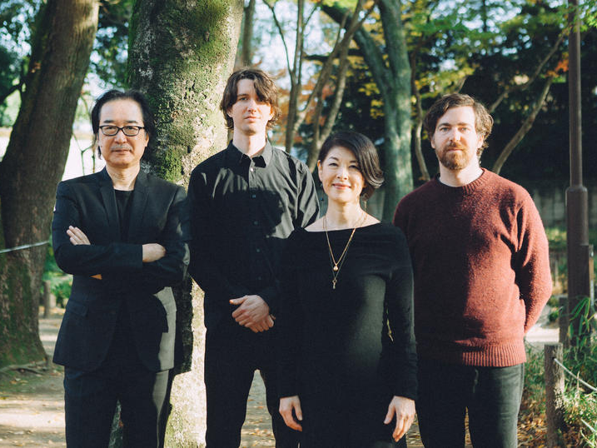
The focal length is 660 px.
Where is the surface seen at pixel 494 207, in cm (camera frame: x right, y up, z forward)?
(95, 8, 320)

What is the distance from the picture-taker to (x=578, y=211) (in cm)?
868

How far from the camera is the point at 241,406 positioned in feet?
11.2

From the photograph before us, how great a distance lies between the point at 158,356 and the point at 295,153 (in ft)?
84.0

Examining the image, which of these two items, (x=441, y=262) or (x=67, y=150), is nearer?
(x=441, y=262)

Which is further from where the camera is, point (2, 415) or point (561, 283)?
point (561, 283)

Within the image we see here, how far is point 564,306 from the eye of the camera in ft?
24.9

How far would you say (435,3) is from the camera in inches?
686

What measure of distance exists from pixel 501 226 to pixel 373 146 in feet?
2.48

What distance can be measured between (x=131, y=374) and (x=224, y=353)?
1.67 feet

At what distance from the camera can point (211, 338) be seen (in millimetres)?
3450

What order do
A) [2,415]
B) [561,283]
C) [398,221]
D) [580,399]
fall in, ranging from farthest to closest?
[561,283], [2,415], [580,399], [398,221]

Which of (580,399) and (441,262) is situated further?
(580,399)

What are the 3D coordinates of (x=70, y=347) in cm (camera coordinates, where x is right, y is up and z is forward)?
(-105, -57, 306)

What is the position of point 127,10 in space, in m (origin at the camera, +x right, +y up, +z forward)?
(-4.55, 5.69, 17.70)

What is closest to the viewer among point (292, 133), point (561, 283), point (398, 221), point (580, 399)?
point (398, 221)

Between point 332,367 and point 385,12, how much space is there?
490 inches

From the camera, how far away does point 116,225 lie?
3.21 m

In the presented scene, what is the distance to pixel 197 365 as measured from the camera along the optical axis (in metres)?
4.21

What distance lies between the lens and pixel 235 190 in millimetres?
3520

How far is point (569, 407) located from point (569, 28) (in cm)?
527

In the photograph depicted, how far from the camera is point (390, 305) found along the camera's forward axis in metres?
2.84

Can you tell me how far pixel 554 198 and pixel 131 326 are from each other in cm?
2327
